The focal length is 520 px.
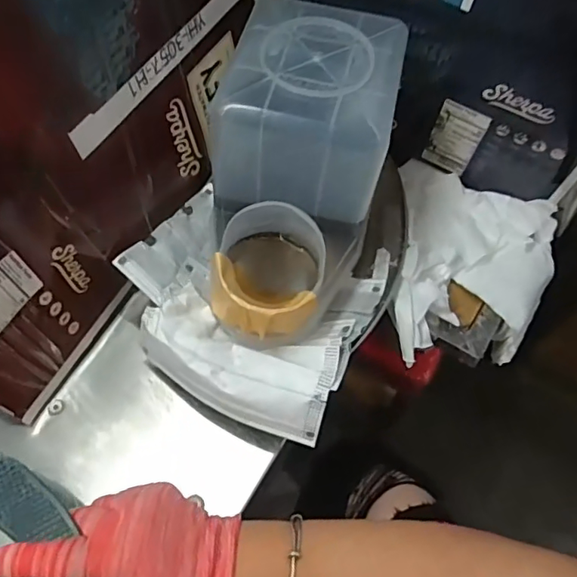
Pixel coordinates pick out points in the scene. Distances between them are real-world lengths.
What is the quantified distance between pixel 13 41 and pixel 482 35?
0.344m

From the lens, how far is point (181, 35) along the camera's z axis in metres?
0.422

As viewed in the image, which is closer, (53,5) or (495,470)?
(53,5)

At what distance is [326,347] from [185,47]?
0.909 feet

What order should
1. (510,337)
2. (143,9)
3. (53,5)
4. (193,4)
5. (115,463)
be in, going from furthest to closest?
1. (115,463)
2. (510,337)
3. (193,4)
4. (143,9)
5. (53,5)

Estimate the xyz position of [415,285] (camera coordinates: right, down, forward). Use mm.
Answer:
(115, -3, 474)

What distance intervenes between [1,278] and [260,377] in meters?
0.201

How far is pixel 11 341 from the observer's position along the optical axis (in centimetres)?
38.3

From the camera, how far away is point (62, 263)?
15.65 inches

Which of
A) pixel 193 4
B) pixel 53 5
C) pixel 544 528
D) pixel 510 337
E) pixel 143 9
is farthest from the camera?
pixel 544 528

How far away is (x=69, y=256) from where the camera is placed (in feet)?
1.317

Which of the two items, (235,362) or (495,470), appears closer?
(235,362)

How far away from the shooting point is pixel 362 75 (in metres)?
0.386

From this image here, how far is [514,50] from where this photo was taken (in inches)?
16.15

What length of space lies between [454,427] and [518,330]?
2.327ft

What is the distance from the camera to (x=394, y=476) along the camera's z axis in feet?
1.888

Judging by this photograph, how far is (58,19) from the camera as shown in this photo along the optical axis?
0.321 meters

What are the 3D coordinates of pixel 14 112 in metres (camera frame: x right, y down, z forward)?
(-0.168, -0.108, 0.309)

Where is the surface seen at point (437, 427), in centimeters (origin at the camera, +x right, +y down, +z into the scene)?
(32.1, 29.8, 113.7)

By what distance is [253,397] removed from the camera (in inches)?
15.77

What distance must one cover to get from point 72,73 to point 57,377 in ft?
0.812

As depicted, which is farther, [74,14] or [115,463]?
[115,463]

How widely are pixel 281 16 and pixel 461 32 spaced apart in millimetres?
147
